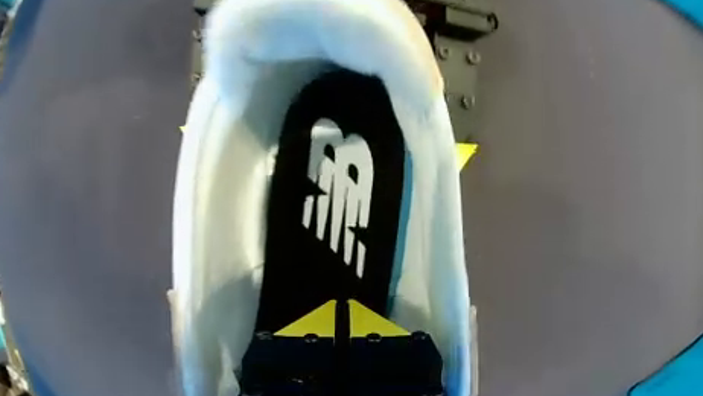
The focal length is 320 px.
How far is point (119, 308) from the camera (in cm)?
16.9
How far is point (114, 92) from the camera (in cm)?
17.0
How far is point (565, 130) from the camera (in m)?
0.169
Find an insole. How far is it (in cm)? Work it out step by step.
Position in the image: (338, 178)
Edges: (270, 197), (399, 210)
Span in pixels = √((399 - 270)² + (210 - 197)²) = 130 px
True span ≈ 5.1 cm
Distance = focal length × true span / span in pixels = 320 × 5.1 / 130 = 12.6 cm
